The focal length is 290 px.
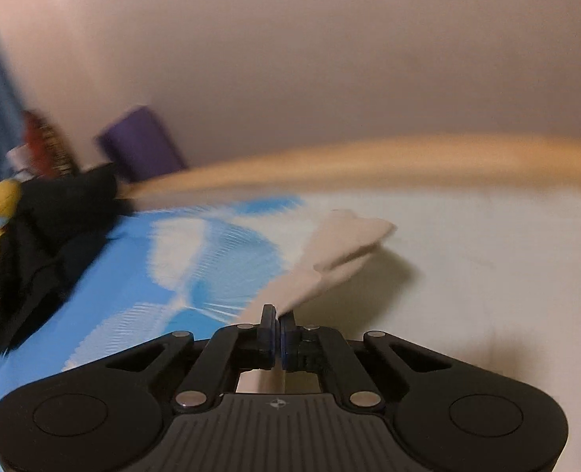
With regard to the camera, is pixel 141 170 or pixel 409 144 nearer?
pixel 409 144

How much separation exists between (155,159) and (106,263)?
0.593 metres

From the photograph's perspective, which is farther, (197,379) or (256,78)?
(256,78)

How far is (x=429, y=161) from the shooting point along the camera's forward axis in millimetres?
331

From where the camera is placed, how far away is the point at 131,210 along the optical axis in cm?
67.9

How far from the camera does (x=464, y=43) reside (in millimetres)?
471

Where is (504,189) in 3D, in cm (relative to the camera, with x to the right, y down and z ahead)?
(26.1, -5.7, 28.9)

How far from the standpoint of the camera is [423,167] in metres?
0.330

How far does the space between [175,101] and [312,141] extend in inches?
19.96

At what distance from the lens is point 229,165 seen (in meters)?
0.565

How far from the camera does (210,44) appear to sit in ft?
2.321

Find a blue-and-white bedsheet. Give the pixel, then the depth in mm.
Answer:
(210, 254), 418 mm

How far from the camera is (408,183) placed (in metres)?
0.350

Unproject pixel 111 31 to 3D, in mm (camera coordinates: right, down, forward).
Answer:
(-654, -772, 748)

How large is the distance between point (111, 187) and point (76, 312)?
322 millimetres

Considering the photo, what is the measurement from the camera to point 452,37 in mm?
474

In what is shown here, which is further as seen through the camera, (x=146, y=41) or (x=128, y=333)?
(x=146, y=41)

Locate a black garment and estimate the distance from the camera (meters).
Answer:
[48,246], 0.532 meters

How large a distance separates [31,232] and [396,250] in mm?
773
